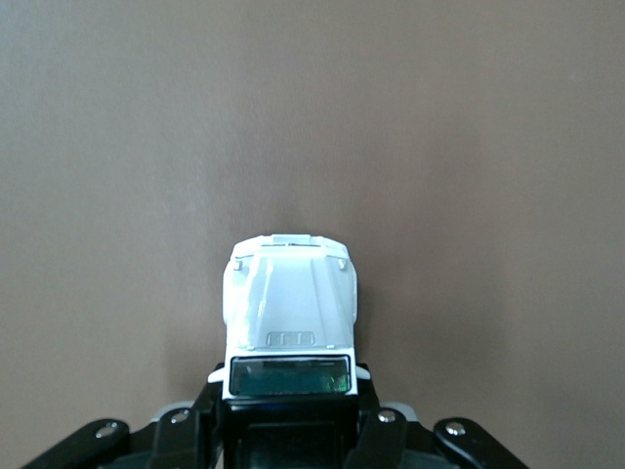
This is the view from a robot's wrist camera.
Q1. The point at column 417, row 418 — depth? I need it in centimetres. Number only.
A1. 15.5

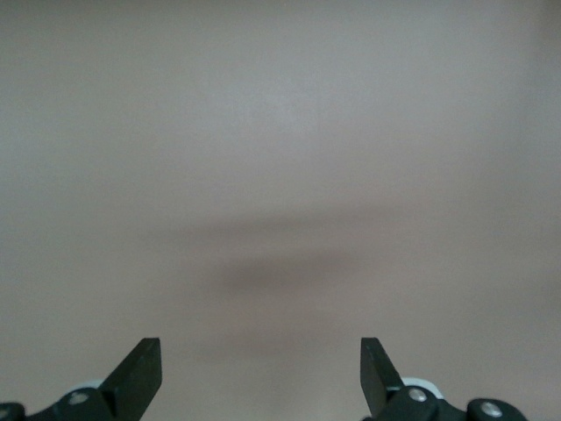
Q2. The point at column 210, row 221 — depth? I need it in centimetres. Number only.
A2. 58.7

